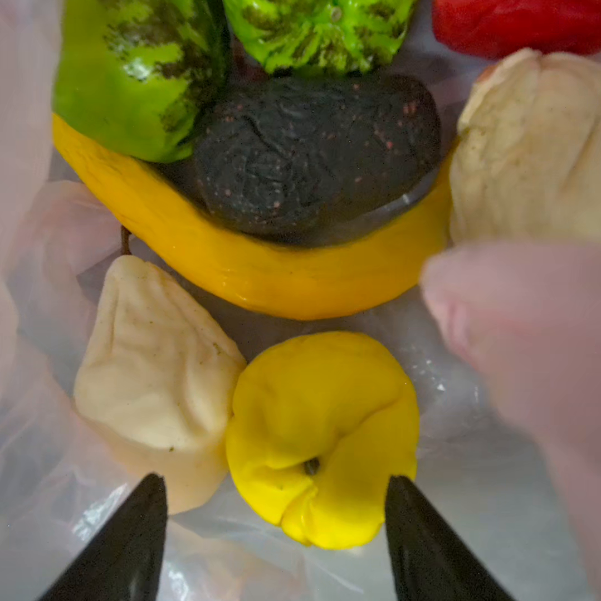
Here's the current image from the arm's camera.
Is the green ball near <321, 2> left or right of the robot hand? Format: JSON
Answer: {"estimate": "right"}
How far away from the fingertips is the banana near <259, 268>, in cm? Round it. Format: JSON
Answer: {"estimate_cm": 7}
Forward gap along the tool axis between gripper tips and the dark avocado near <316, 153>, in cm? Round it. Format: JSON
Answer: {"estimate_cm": 6}
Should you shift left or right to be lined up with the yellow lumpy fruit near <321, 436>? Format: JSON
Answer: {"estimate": "right"}
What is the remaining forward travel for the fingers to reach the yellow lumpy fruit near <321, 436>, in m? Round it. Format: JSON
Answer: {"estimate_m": 0.02}
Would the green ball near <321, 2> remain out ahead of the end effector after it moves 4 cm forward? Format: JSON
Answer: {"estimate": true}
